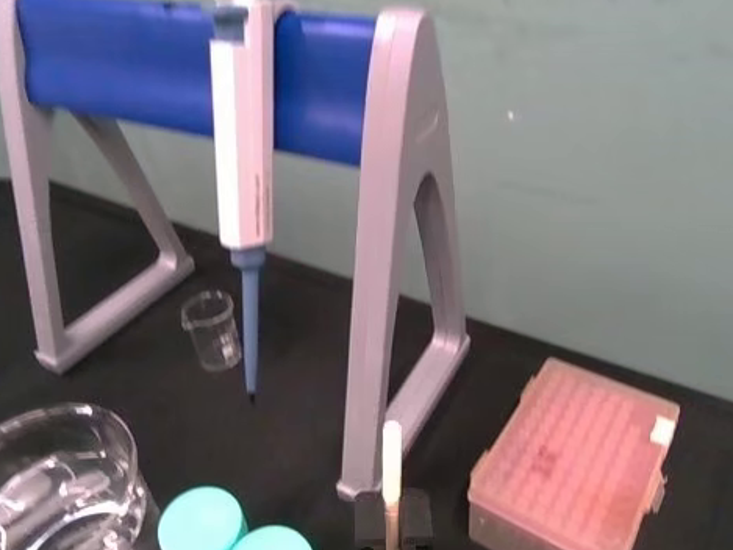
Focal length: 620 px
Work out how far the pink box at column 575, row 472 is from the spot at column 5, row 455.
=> Looks like 29.6 cm.
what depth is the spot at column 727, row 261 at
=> Close to 66.6 cm.
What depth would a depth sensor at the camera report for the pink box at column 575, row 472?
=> 33.8 cm, roughly.
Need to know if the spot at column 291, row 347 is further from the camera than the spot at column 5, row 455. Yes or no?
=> Yes
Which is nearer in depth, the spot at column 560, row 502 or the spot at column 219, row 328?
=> The spot at column 560, row 502, I think.
